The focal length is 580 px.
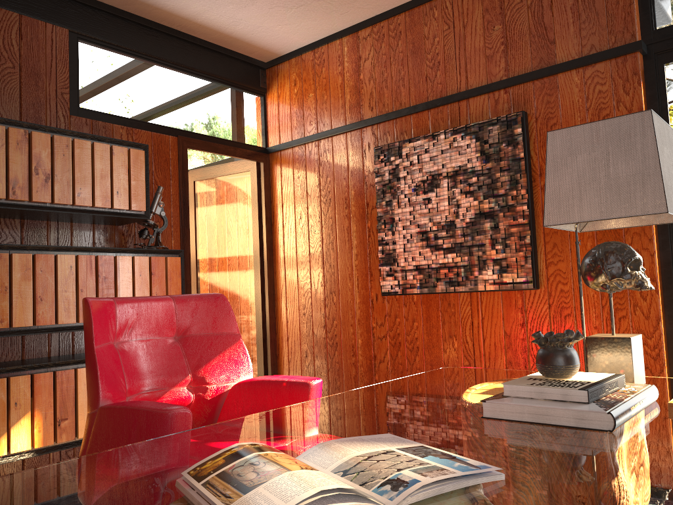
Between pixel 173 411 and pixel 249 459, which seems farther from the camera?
pixel 173 411

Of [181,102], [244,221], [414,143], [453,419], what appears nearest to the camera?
[453,419]

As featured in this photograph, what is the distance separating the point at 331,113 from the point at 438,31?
0.84 m

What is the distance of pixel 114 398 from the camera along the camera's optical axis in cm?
177

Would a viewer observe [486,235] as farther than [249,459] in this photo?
Yes

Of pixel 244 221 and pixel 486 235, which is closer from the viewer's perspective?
pixel 486 235

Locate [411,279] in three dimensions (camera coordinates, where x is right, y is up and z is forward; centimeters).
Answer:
(41, -15, 321)

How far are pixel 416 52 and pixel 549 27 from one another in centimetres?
76

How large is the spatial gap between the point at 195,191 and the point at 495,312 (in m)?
2.46

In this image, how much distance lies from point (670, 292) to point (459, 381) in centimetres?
126

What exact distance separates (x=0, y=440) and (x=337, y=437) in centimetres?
183

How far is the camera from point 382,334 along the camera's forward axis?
134 inches

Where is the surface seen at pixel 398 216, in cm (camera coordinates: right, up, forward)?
(35, 21, 328)

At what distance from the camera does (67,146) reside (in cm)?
267

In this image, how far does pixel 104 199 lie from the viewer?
9.16 ft

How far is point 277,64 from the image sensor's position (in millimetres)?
4048

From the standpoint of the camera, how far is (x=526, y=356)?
9.35ft

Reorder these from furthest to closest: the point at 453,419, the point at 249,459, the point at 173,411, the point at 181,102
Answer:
the point at 181,102 → the point at 173,411 → the point at 453,419 → the point at 249,459

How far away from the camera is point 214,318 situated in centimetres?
218

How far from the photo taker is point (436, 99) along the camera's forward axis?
3195mm

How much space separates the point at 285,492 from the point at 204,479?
189mm

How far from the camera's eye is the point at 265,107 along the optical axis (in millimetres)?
4115

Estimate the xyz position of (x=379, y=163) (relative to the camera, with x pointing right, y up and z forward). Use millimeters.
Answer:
(249, 515, 3372)
